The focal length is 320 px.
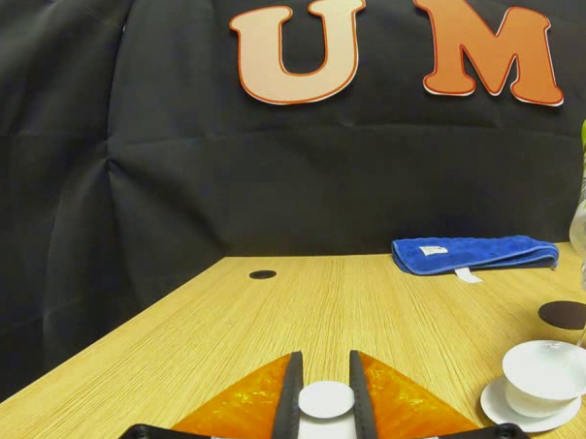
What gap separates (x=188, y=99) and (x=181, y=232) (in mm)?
367

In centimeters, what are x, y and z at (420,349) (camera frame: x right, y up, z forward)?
(14.8, -17.5, 31.5)

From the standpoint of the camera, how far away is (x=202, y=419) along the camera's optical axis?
0.272 feet

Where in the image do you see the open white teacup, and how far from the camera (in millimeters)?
[551, 368], 142 millimeters

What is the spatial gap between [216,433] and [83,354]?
35.6 centimetres

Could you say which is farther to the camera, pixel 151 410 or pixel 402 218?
pixel 402 218

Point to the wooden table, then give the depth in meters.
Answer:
(303, 313), 0.453 meters

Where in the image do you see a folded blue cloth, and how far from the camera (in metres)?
(474,252), 0.577 metres

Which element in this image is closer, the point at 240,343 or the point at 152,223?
the point at 240,343

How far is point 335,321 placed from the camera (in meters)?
0.420

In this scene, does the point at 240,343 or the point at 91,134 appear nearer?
the point at 240,343

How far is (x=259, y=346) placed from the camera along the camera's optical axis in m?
0.354

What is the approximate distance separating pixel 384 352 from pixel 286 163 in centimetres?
50.0

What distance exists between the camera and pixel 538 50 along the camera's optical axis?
46.7 cm

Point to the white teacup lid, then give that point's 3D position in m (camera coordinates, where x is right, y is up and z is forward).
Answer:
(325, 424), at (0.010, -0.083, 0.088)

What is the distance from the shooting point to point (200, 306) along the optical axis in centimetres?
48.6

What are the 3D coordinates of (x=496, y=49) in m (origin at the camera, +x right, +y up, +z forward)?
(0.462, 0.465, 0.509)

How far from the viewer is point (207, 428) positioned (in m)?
0.077

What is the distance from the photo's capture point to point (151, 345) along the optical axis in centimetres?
34.3

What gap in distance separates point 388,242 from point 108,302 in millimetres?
702

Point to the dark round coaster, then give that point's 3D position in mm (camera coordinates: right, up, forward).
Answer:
(569, 315), at (392, -156, 292)

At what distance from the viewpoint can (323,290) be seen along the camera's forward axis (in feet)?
1.797
